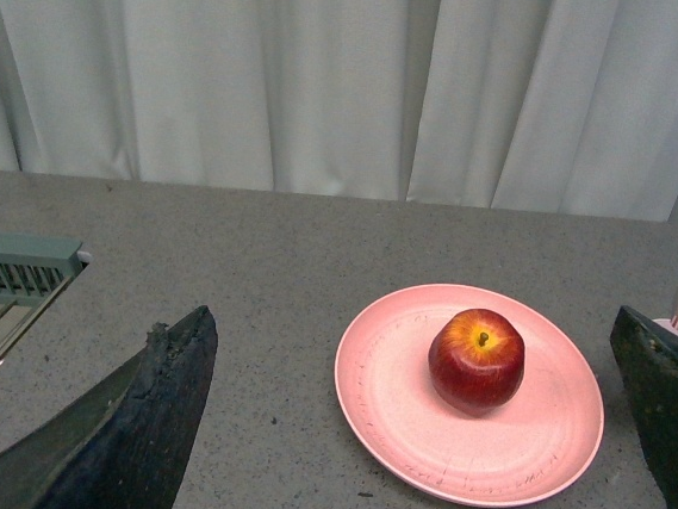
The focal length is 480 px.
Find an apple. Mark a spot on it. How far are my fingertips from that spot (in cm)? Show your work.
Where the fingertips would meet: pixel (413, 321), depth ≈ 10.2 cm
Apple: pixel (476, 358), depth ≈ 36.9 cm
Ahead = object depth − fingertip depth = 36.9 − 10.2 = 26.7 cm
Right of the fingertips ≈ 7.6 cm
Down from the fingertips ≈ 7.7 cm
Distance = √(ahead² + right² + down²) = √(26.7² + 7.6² + 7.7²) = 28.8 cm
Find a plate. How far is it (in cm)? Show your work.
Pixel: (517, 454)
Opposite edges: (344, 333), (592, 457)
Apparent span = √((592 − 344)² + (457 − 333)²) = 277 px
Physical span ≈ 22.3 cm
Depth = focal length × physical span ÷ apparent span = 480 × 22.3 ÷ 277 = 38.6 cm
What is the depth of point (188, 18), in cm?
59.4
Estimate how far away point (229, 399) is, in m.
0.410
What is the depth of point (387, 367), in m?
0.438
